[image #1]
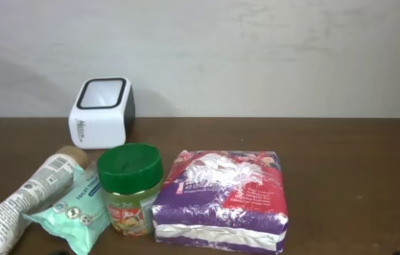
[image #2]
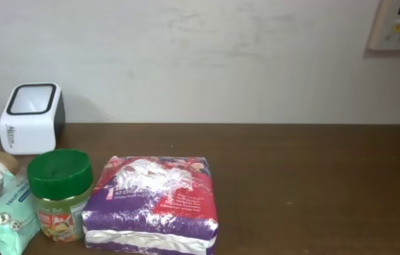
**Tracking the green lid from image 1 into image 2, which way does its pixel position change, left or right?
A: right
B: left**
B

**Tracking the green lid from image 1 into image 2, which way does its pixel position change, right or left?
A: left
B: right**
A

